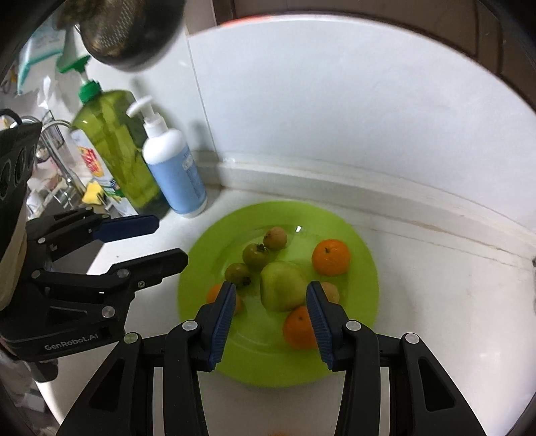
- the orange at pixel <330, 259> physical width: 4.1 centimeters
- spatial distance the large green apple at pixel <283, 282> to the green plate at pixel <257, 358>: 8.0 centimeters
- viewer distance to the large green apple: 17.8 centimeters
